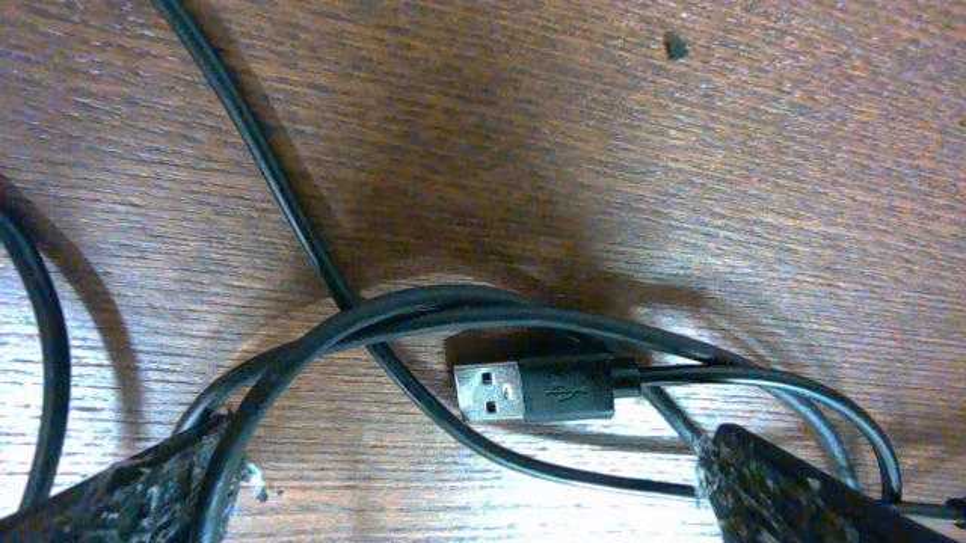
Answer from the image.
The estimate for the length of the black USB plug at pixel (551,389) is 1.4 in.
